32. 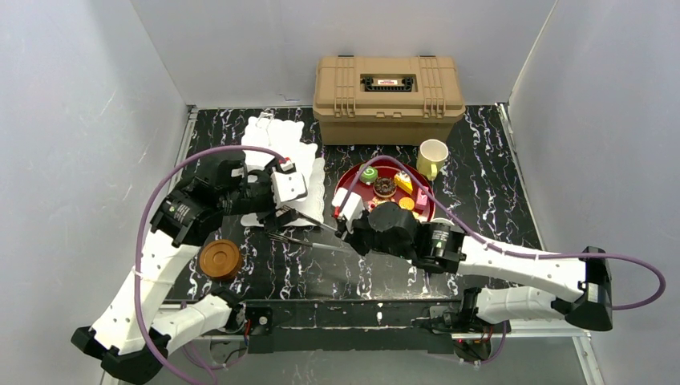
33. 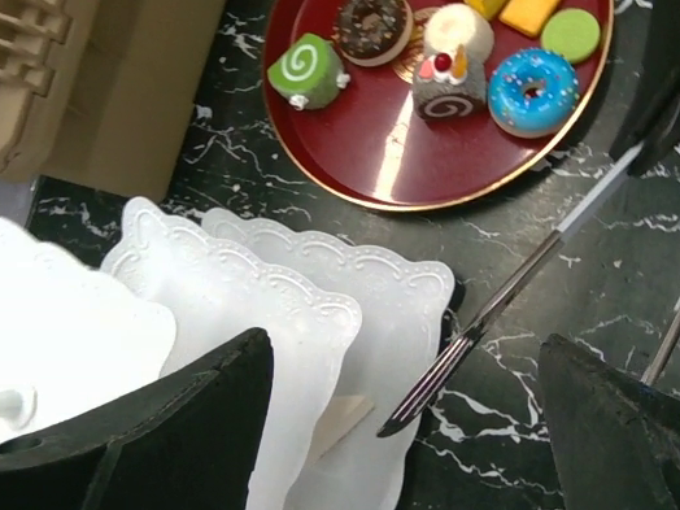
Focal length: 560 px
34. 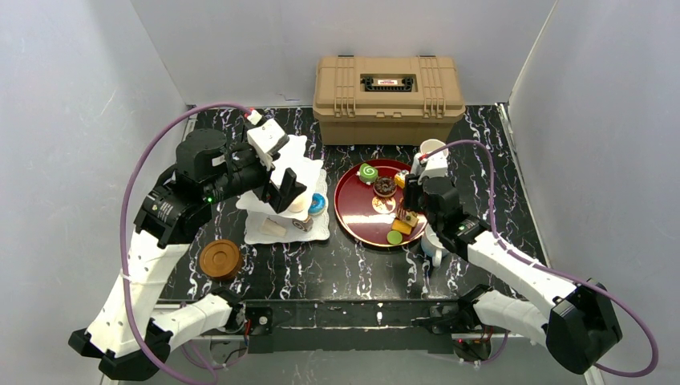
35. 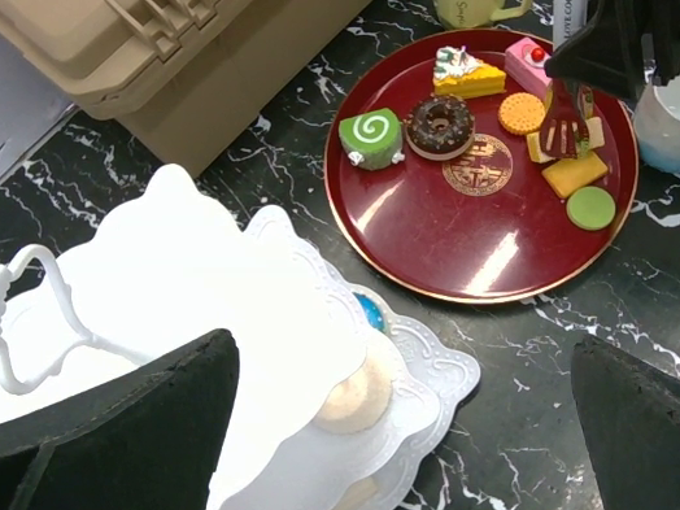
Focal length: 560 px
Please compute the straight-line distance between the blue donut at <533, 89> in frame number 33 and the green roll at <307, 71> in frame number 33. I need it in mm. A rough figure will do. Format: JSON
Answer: {"estimate_mm": 192}
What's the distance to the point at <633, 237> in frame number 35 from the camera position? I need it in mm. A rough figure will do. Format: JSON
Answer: {"estimate_mm": 500}
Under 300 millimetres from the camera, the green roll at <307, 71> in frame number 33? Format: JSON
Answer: {"estimate": false}
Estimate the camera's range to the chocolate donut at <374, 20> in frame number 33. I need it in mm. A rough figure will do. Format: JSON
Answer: {"estimate_mm": 489}
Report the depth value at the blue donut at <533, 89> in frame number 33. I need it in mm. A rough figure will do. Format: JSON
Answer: {"estimate_mm": 426}
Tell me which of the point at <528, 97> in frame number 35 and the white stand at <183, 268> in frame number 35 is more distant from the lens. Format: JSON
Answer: {"estimate": "point at <528, 97> in frame number 35"}
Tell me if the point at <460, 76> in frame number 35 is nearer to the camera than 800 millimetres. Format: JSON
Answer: {"estimate": true}
